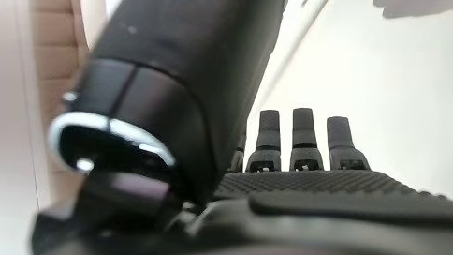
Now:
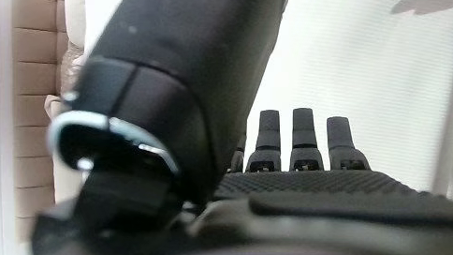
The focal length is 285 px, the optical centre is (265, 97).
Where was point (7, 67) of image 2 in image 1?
[33, 85]
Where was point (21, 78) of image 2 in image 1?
[47, 95]
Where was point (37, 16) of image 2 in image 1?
[56, 32]
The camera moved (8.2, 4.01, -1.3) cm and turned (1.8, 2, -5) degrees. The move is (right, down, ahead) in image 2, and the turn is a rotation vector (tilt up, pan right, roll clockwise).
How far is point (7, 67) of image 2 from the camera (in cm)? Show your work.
In image 1: (33, 85)
Lens distortion: too large to triangulate
Depth by eye ≈ 188.2 cm
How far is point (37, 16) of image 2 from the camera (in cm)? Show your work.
In image 1: (56, 32)
Lens distortion: too large to triangulate
Depth by eye ≈ 195.3 cm
